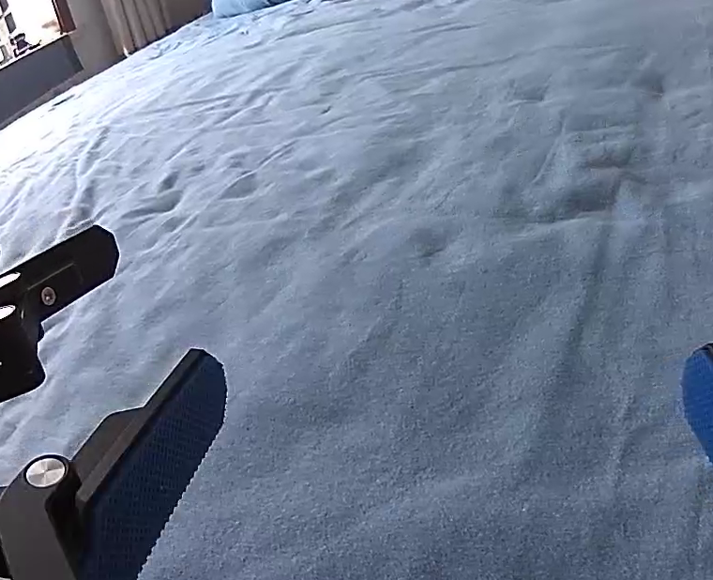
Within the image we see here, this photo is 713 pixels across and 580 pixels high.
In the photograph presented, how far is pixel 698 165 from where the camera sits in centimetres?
29.7

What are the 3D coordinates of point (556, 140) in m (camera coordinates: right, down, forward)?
(0.138, -0.102, 0.371)

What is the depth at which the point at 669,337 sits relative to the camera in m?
0.211

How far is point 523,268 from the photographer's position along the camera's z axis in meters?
0.275

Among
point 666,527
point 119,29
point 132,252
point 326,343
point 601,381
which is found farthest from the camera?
point 119,29

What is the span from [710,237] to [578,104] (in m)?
0.202

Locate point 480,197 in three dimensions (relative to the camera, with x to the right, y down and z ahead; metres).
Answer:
(0.075, -0.055, 0.340)

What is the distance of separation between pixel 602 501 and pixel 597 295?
0.352 feet

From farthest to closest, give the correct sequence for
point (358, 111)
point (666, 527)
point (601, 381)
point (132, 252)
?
point (358, 111)
point (132, 252)
point (601, 381)
point (666, 527)

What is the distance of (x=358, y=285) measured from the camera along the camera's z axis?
11.95 inches

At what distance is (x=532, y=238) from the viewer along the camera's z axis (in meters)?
0.291

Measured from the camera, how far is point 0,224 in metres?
0.654

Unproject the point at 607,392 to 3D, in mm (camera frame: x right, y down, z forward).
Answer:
(93, 42, 202)

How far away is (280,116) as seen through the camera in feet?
2.012

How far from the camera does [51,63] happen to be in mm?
2017

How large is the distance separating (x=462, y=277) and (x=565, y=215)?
71 millimetres

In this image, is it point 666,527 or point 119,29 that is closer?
point 666,527

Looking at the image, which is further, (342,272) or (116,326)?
(116,326)

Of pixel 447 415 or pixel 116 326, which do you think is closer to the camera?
pixel 447 415

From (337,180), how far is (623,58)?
11.44 inches

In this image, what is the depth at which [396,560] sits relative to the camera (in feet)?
0.567

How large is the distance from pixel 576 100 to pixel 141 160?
51.0 cm

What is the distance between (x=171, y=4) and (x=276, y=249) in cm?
243.6
